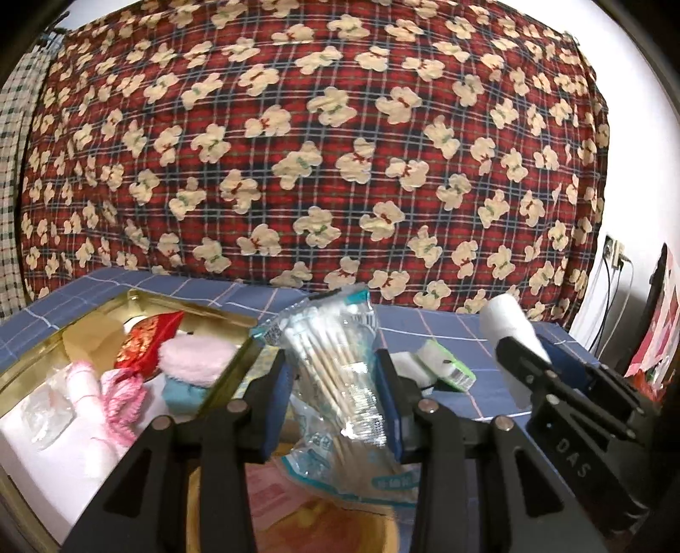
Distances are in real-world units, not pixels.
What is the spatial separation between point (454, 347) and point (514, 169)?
0.385 m

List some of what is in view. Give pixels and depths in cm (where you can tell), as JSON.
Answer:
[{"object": "red teddy-bear quilt", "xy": [319, 149], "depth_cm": 37.0}, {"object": "gold tin box", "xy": [51, 340]}, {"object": "blue cloth", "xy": [183, 391], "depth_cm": 17.1}, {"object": "pink puff", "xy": [196, 360], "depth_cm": 18.0}, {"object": "green-and-white packet", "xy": [446, 364], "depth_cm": 23.6}, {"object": "red pouch", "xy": [147, 340], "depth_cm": 18.7}]

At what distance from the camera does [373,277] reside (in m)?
0.478

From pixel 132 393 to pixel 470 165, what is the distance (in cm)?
56.1

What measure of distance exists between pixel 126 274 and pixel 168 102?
35.9 centimetres

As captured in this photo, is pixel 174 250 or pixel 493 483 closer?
pixel 493 483

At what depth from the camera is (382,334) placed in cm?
37.4

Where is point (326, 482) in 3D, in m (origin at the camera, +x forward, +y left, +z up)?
(0.081, 0.002, -0.074)

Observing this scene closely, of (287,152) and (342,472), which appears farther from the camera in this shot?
(287,152)

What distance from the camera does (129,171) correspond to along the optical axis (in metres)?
0.355

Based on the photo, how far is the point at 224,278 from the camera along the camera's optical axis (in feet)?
1.535

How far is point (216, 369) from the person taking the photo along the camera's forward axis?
0.179 m

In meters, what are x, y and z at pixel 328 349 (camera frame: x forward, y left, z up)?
(0.113, 0.002, -0.026)

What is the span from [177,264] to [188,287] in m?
0.078

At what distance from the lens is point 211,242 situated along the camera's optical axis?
0.429 m

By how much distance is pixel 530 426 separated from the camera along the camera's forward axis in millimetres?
77

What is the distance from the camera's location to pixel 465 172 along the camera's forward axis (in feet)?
1.295
